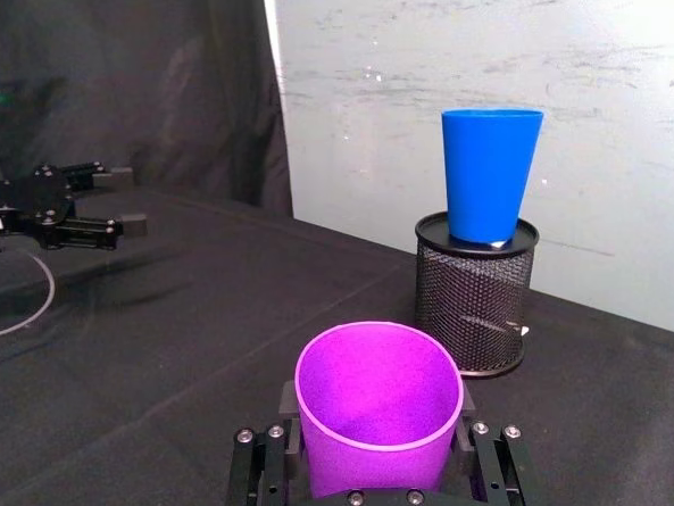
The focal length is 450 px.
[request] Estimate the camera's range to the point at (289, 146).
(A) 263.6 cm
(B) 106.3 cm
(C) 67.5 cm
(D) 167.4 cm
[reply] (B)
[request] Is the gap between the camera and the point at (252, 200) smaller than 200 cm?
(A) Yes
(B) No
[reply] (A)
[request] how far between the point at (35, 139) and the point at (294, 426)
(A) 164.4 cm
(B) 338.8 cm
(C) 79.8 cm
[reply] (C)
